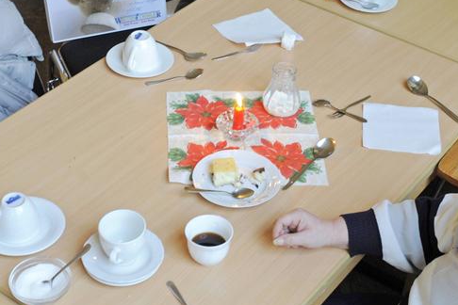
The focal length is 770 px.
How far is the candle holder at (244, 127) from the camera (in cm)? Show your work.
Edge pixels: (215, 123), (259, 123)
Actual size across the line of sight ~ 9.7 cm
Size in the image = 259 - 215 = 44 px
Distance = focal length * actual size / size in the image = 770 * 9.7 / 44 = 169.7 cm
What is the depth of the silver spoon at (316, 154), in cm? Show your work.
Edge pixels: (282, 189), (333, 139)
Actual size across the line of sight ~ 15.6 cm
Size in the image = sqrt((333 - 282)**2 + (189 - 139)**2) = 71 px
Distance = focal length * actual size / size in the image = 770 * 15.6 / 71 = 169.2 cm
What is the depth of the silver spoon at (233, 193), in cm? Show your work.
Edge pixels: (185, 190), (254, 193)
Actual size across the line of sight ~ 13.7 cm
Size in the image = sqrt((254 - 185)**2 + (193 - 190)**2) = 69 px
Distance = focal length * actual size / size in the image = 770 * 13.7 / 69 = 152.9 cm
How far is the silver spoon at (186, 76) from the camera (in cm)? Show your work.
Edge pixels: (145, 85), (203, 70)
Actual size across the line of sight ~ 14.3 cm
Size in the image = sqrt((203 - 145)**2 + (85 - 70)**2) = 60 px
Distance = focal length * actual size / size in the image = 770 * 14.3 / 60 = 183.5 cm
